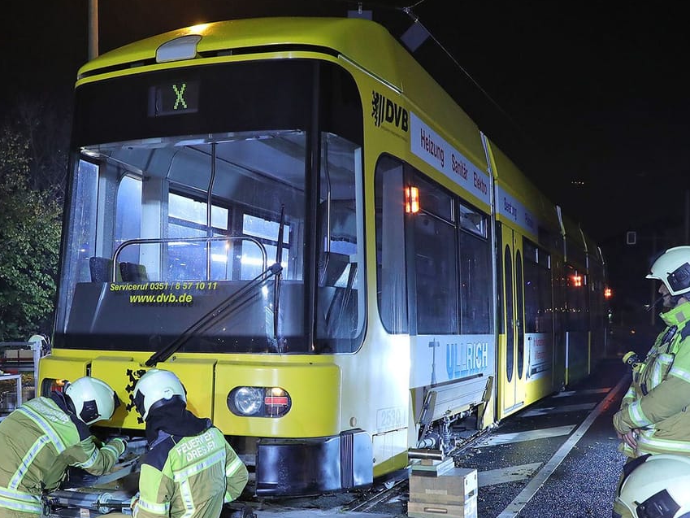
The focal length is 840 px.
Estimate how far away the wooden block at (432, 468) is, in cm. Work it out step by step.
Edge pixels: (410, 469), (455, 467)
True size ≈ 35.5 cm
Size in pixels = √((455 - 410)² + (469 - 467)²) = 45 px
Depth = focal length × true size / size in pixels = 840 × 35.5 / 45 = 662.7 cm
